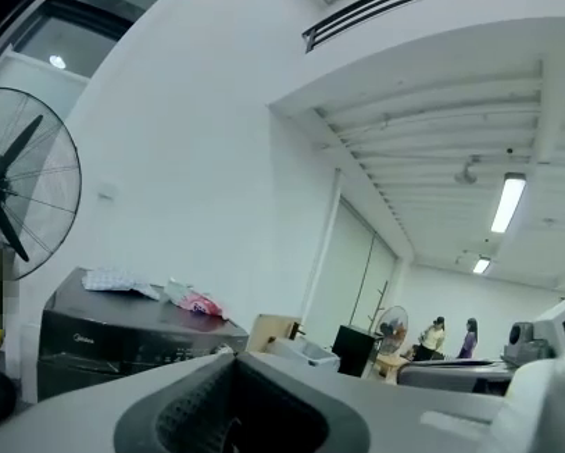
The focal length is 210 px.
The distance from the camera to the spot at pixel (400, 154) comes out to 222 cm.
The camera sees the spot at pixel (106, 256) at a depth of 84 cm.
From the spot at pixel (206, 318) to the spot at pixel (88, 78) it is 171 cm.
